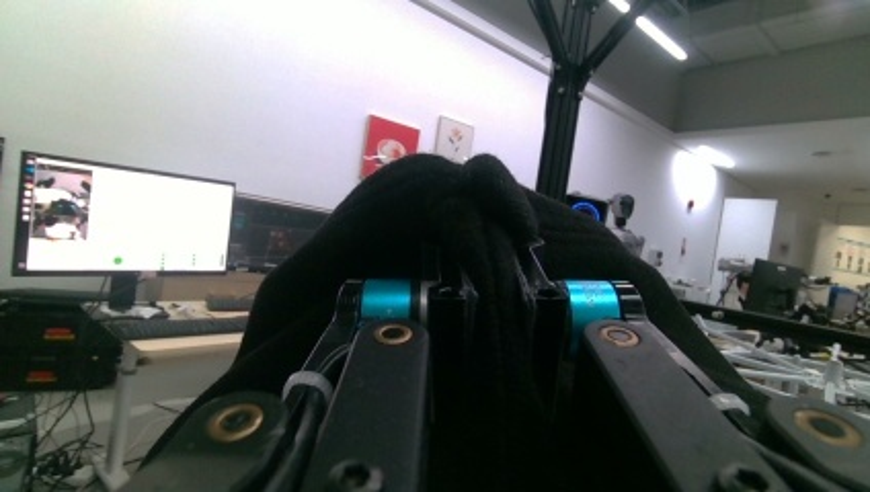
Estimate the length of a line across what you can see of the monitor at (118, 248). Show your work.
Physical size ≈ 47.8 cm
Opposite edges: (110, 306), (130, 168)
Size in pixels = sqrt((130 - 110)^2 + (306 - 168)^2) = 139 px
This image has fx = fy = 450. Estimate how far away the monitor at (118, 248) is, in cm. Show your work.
Depth = focal length * physical size / size in pixels = 450 * 47.8 / 139 = 154.7 cm
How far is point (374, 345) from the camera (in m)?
0.071
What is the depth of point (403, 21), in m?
3.479
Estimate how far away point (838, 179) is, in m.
5.811
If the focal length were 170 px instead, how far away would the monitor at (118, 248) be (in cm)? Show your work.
Depth = focal length * physical size / size in pixels = 170 * 47.8 / 139 = 58.5 cm
